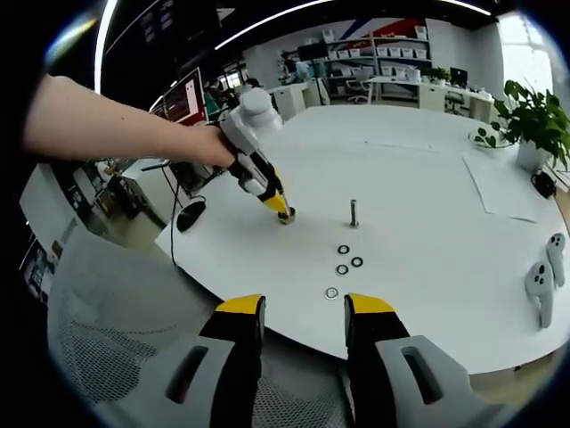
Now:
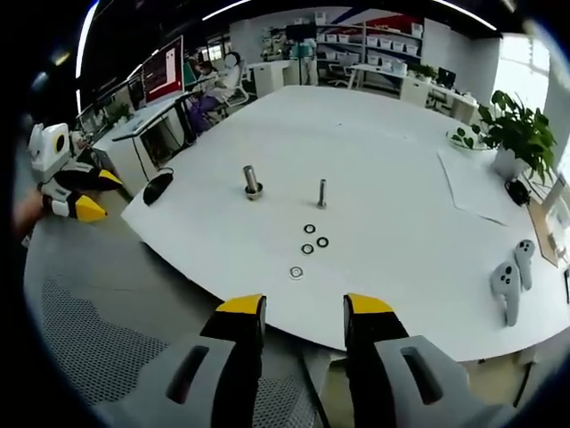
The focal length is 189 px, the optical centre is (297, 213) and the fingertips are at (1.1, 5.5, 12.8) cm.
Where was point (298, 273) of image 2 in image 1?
[333, 294]
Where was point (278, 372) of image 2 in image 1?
[312, 390]
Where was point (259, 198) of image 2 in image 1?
[292, 222]
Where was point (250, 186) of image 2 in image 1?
[283, 211]
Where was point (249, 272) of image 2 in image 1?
[284, 294]
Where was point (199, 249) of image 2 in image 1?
[234, 273]
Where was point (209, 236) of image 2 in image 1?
[244, 261]
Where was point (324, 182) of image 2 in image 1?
[355, 202]
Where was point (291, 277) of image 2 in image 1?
[327, 298]
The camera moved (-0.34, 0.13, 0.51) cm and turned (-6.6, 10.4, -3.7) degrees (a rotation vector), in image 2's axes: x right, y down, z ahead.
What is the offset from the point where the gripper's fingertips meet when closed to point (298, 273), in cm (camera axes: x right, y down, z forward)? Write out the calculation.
Same point in image 1: (333, 294)
Lens distortion: small
Corrected for the turn = (333, 294) rotated by (6.6, -10.4, 3.7) degrees = (293, 269)
Shift in x = 293 − 298 = -5 px, too small to triangulate
Estimated depth ≈ 26.2 cm
Right of the camera ≈ 0.2 cm
Down from the camera ≈ 8.6 cm
From the fingertips = (right, down, depth) − fingertips = (0.2, 8.6, 26.2) − (1.1, 5.5, 12.8) = (-0.9, 3.1, 13.4) cm
If I closed now, would that point be between the fingertips? no
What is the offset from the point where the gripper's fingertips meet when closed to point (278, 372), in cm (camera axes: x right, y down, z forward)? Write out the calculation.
Same point in image 1: (312, 390)
Lens distortion: too large to triangulate
Estimated depth ≈ 16.9 cm
Right of the camera ≈ -2.3 cm
Down from the camera ≈ 19.5 cm
From the fingertips = (right, down, depth) − fingertips = (-2.3, 19.5, 16.9) − (1.1, 5.5, 12.8) = (-3.4, 14.0, 4.1) cm
If I closed now, would that point be between the fingertips? no
